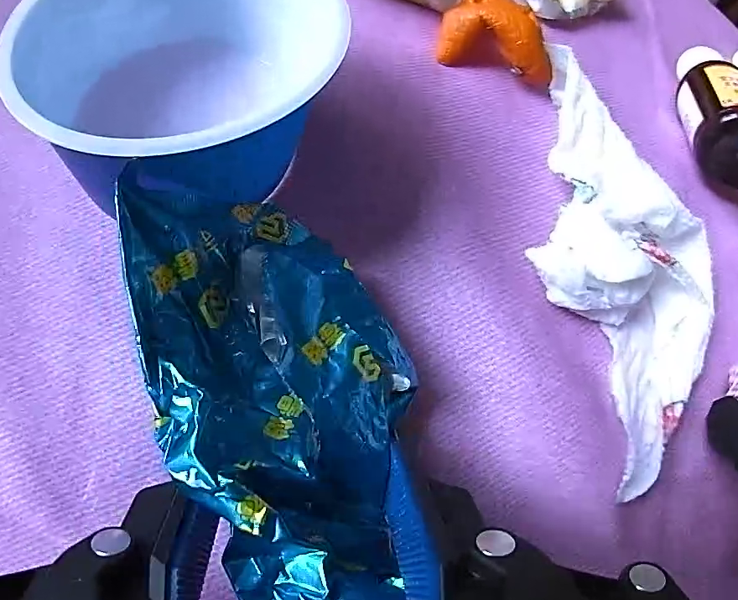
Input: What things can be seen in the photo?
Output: There is a blue bowl-like container, a shiny blue wrapper, a crumpled white tissue, an orange curved object and part of a dark bottle with a white cap.
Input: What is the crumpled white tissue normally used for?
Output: It is normally used for wiping or cleaning things.
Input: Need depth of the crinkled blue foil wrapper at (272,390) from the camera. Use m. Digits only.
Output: 0.105
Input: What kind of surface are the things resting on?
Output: A purple cloth
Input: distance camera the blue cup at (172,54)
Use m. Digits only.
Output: 0.141
